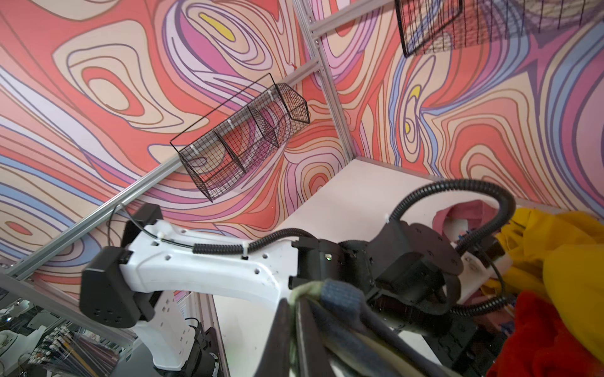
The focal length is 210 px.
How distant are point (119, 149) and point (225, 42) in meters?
0.400

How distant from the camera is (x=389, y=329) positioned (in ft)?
0.287

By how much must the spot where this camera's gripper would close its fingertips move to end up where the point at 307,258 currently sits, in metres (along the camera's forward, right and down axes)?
(0.151, 0.021, 0.027)

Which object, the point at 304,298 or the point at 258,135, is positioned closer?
the point at 304,298

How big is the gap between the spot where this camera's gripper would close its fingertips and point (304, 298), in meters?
0.011

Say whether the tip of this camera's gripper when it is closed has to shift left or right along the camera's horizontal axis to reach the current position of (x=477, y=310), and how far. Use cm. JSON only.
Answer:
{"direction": "right", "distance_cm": 19.4}

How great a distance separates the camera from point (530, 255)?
0.286 m

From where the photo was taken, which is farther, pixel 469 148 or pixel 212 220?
pixel 212 220

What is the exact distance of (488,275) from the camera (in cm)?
24.3

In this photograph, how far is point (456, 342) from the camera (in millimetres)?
238

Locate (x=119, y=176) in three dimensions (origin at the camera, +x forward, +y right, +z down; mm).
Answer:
(580, -468, -29)

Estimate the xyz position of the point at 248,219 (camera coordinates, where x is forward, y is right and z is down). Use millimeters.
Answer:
(800, -157, 114)

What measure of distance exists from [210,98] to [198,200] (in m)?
0.304

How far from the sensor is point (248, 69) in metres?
0.651

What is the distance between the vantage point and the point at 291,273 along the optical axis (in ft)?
0.733

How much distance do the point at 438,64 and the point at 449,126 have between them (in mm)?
145

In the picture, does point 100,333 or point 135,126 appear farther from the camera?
point 100,333

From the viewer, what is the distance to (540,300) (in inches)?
9.18

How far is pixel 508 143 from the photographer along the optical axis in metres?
0.448

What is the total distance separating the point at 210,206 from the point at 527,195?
2.763 feet

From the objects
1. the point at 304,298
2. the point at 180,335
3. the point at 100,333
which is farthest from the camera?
the point at 100,333

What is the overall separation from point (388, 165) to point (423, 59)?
0.340 m

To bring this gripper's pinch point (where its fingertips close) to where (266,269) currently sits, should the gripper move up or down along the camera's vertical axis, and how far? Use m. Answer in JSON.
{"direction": "down", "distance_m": 0.031}

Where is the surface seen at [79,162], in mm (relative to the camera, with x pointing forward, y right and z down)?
(534, -533, -60)

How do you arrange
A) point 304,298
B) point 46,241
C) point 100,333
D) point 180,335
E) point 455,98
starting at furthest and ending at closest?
point 100,333 → point 46,241 → point 455,98 → point 180,335 → point 304,298

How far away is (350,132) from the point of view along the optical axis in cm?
86.0

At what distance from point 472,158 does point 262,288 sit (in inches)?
23.44
